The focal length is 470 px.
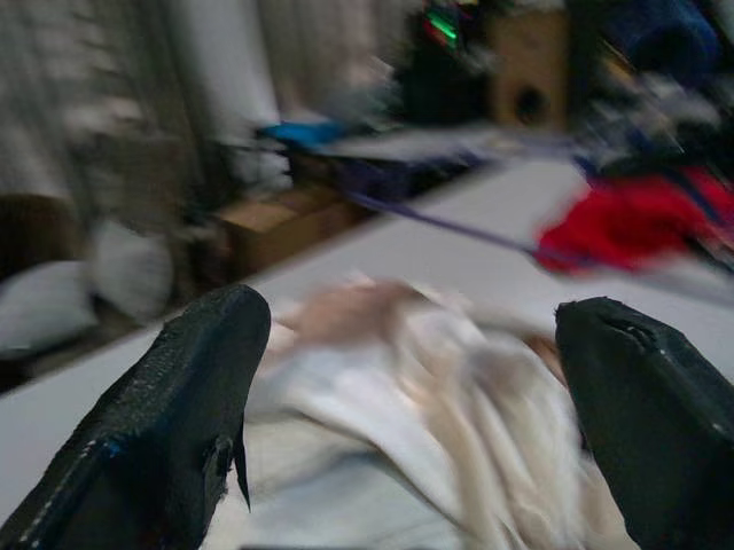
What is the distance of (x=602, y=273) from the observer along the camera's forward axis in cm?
53.8

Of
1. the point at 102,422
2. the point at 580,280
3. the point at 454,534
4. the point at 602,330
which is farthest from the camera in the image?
the point at 580,280

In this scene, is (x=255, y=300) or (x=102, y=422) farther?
(x=255, y=300)

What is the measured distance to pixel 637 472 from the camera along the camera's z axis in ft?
0.246

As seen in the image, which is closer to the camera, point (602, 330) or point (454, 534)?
point (602, 330)

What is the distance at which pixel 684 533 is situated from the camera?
0.065m

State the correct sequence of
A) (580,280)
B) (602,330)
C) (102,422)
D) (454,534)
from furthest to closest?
(580,280) > (454,534) > (602,330) > (102,422)

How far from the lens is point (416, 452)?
0.818ft

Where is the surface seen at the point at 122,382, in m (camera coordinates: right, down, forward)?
(-0.038, 0.016, 0.071)

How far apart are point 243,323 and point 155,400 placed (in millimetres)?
29

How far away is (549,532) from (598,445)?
0.609 ft

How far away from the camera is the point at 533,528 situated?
0.778ft

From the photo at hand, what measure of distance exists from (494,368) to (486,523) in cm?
10.1

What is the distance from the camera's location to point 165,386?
63 mm

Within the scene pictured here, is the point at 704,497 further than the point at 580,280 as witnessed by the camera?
No

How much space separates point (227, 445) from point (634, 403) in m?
0.067

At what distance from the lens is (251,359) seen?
9.7 centimetres

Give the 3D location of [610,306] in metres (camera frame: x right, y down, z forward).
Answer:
(0.045, 0.006, 0.089)

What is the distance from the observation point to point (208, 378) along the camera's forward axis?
0.070m

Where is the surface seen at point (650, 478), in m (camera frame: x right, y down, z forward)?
(0.042, 0.031, 0.071)

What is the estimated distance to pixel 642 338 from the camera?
7.5 cm
